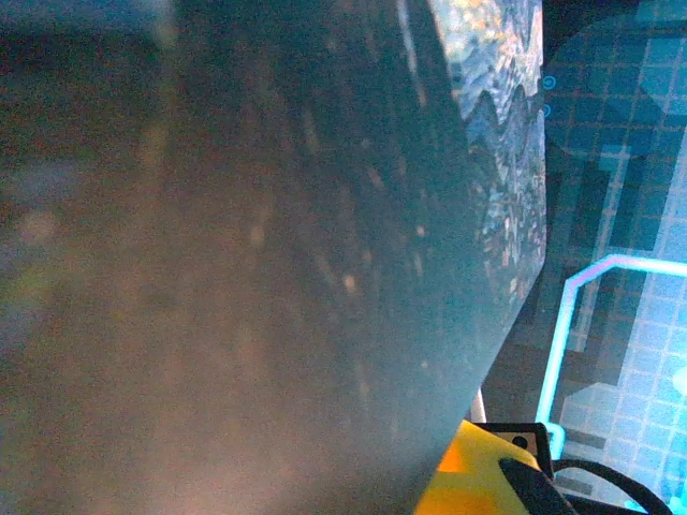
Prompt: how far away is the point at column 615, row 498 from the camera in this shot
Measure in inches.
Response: 23 inches.

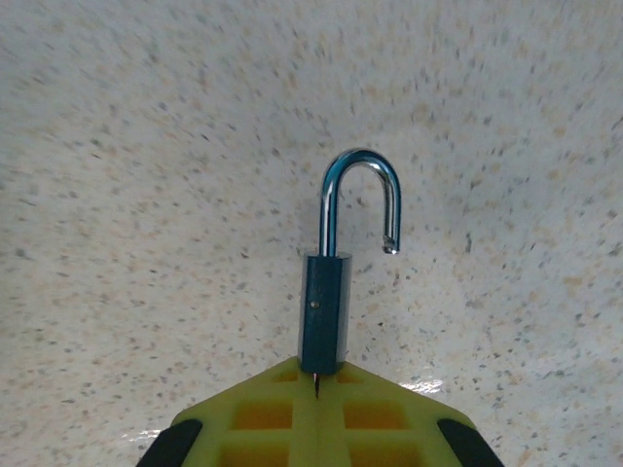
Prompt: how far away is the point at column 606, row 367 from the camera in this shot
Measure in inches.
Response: 6 inches.

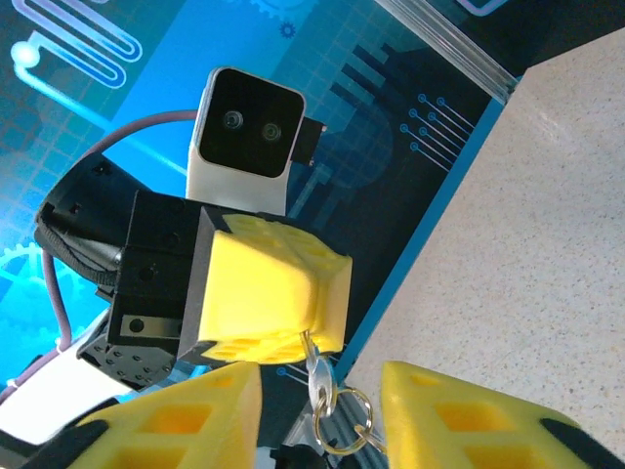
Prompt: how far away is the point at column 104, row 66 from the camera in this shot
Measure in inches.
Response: 26 inches.

